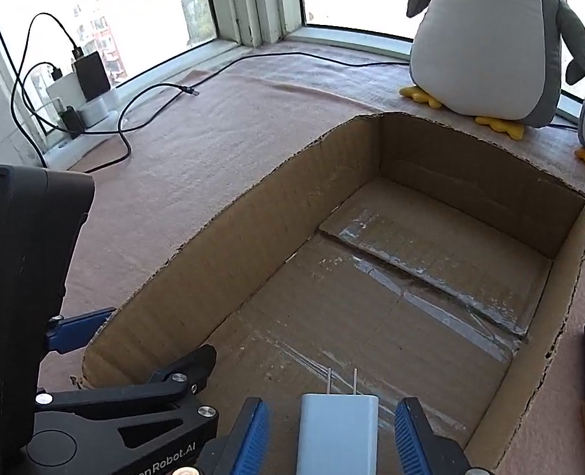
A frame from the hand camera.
Distance from camera: which is greater, the point at 372,446 or the point at 97,143? the point at 97,143
What is the distance between the camera and the point at 342,377 (mm)? 181 millimeters
Work out how far the point at 407,44 is from the camera's viewpoint. Measure in mm. 497 millimeters
